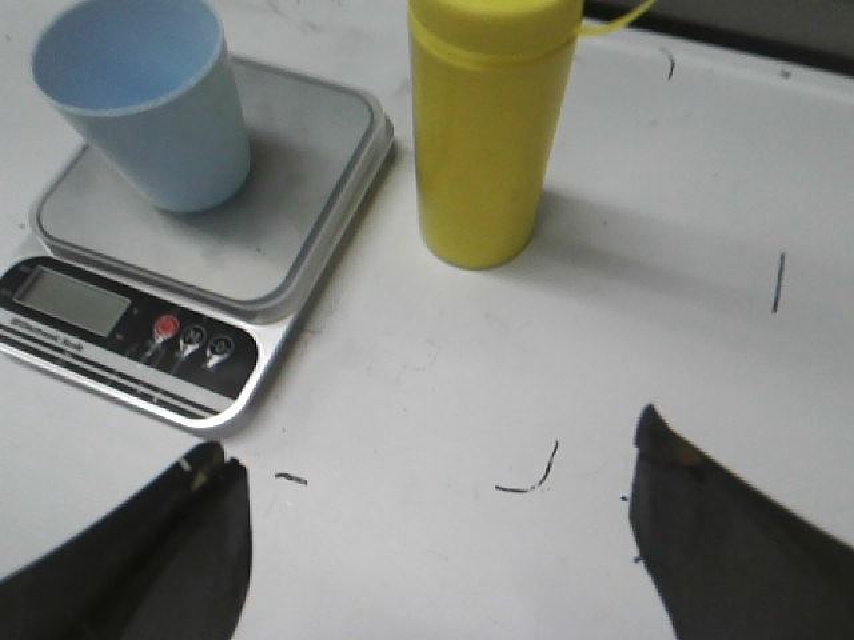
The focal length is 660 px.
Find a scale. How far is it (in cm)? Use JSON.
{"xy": [164, 312], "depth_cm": 31.6}
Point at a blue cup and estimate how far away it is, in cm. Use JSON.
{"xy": [135, 72], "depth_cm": 29.7}
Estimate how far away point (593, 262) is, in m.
0.351
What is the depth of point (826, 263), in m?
0.350
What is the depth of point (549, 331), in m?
0.333
